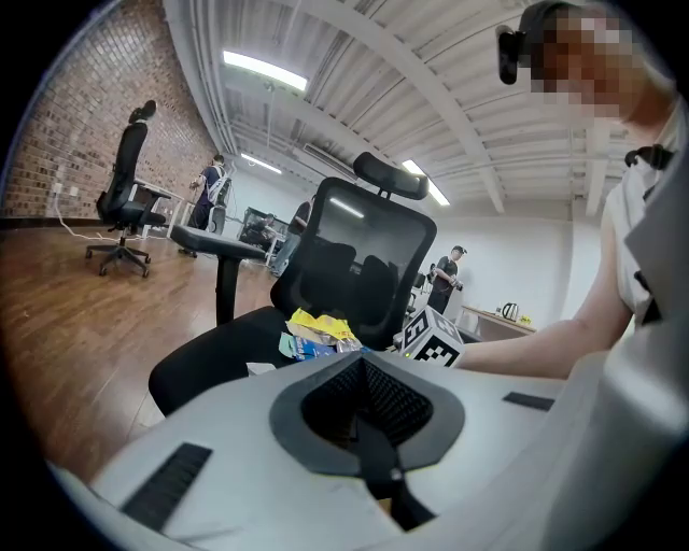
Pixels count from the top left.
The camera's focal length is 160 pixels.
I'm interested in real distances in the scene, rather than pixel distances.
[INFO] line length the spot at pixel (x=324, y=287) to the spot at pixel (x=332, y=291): 2.8 cm
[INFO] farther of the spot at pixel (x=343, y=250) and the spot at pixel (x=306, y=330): The spot at pixel (x=343, y=250)
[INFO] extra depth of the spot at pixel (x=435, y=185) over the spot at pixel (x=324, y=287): 177.2 cm
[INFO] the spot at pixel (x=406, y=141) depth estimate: 225.0 cm
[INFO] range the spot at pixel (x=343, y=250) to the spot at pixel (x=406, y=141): 280.9 cm
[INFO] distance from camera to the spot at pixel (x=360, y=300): 56.2 cm
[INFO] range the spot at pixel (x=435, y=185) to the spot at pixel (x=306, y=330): 280.6 cm
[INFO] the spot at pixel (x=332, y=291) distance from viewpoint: 54.7 cm
